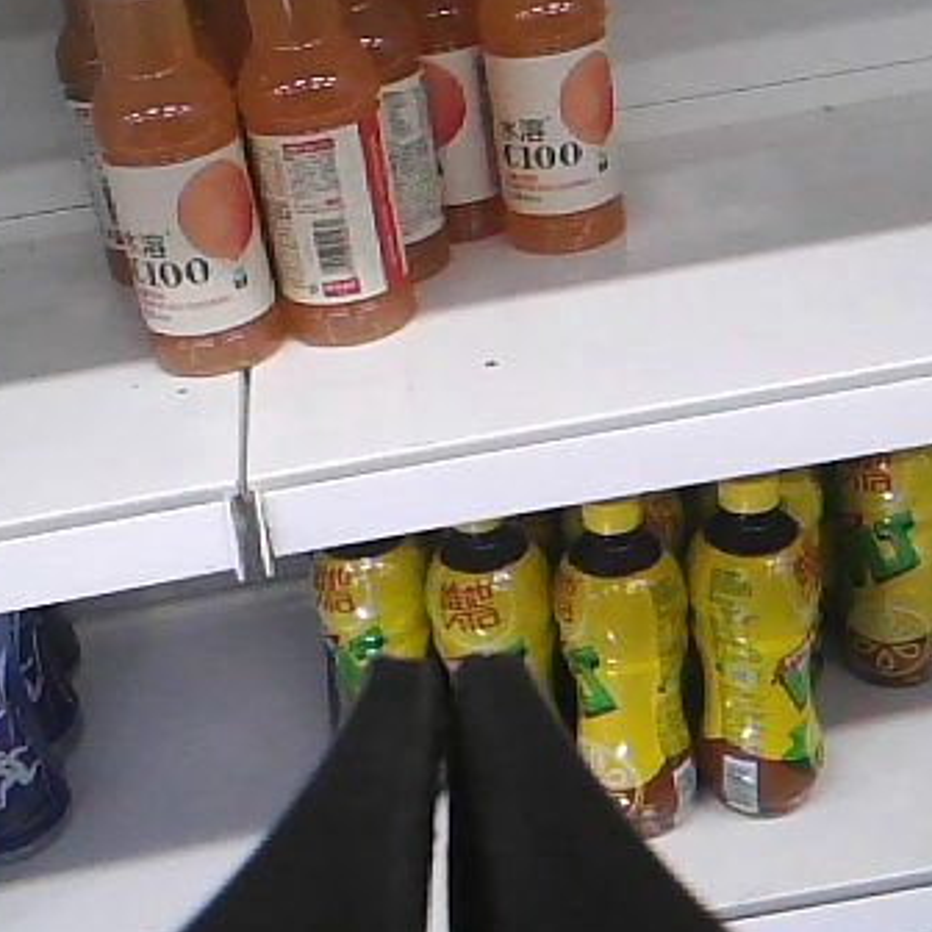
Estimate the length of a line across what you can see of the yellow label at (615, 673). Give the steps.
Actual span ≈ 5.4 cm
Edges: (575, 677), (680, 668)
Span in pixels = √((680 - 575)² + (677 - 668)²) = 105 px
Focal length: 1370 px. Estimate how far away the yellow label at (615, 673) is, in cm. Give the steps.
Distance = focal length · actual span / span in pixels = 1370 · 5.4 / 105 = 70.5 cm
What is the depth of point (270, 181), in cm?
61.9
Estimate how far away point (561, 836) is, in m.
0.086
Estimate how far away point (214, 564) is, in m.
0.551
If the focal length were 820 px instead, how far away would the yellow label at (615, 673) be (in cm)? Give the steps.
Distance = focal length · actual span / span in pixels = 820 · 5.4 / 105 = 42.2 cm
